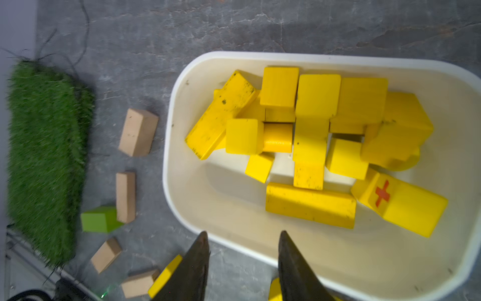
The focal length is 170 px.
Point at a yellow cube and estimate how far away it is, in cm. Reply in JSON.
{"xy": [281, 77], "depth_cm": 13.8}
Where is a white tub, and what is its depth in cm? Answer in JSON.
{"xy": [374, 261], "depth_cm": 15.0}
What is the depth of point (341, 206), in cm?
17.0
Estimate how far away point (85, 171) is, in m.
0.309
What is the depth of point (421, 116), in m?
0.118
